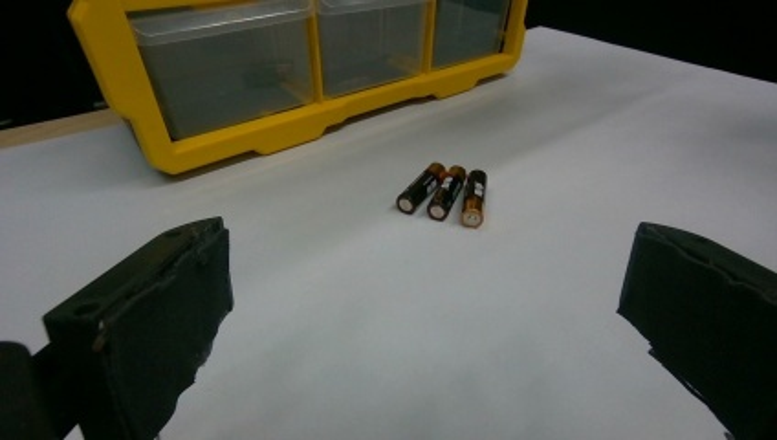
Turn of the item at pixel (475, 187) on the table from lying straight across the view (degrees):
75
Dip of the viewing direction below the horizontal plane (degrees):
39
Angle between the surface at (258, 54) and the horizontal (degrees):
87
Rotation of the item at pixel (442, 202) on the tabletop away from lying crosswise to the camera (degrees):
65
